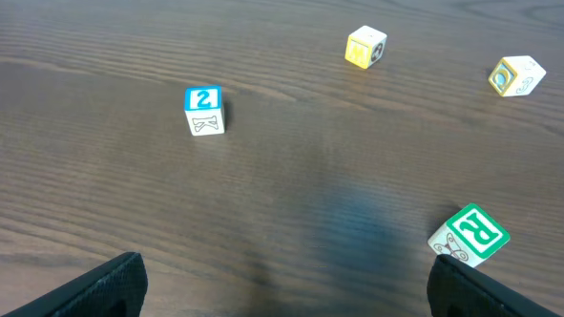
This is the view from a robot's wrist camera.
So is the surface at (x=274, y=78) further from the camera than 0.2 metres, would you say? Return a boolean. true
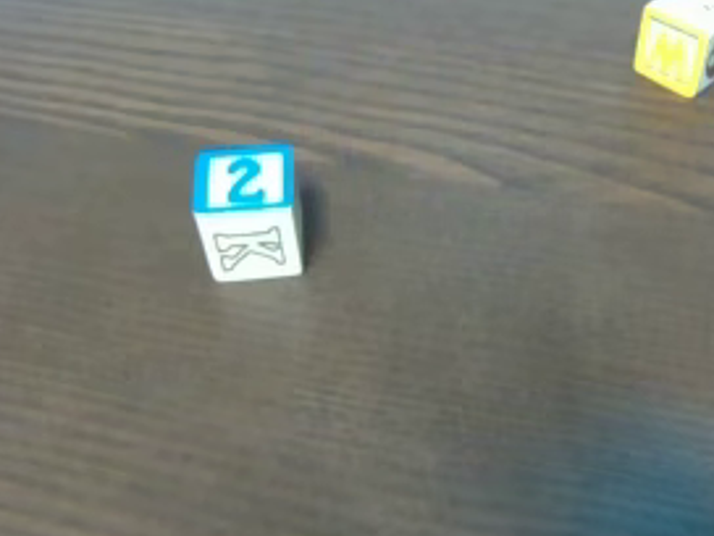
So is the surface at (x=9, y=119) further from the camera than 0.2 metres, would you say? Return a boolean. true
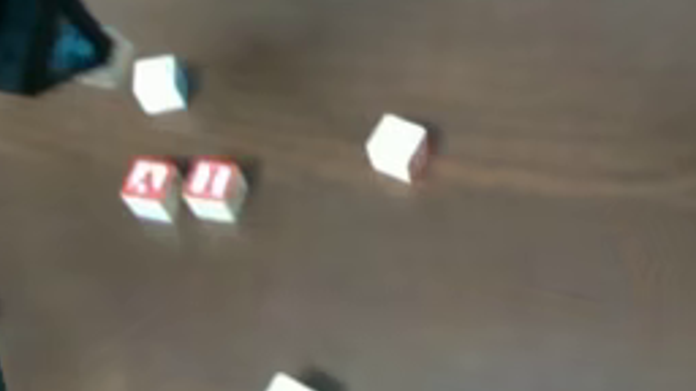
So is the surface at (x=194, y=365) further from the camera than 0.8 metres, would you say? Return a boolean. false
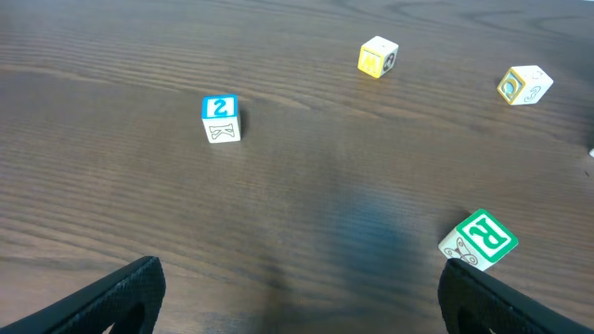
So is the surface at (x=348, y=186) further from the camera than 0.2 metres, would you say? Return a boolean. true
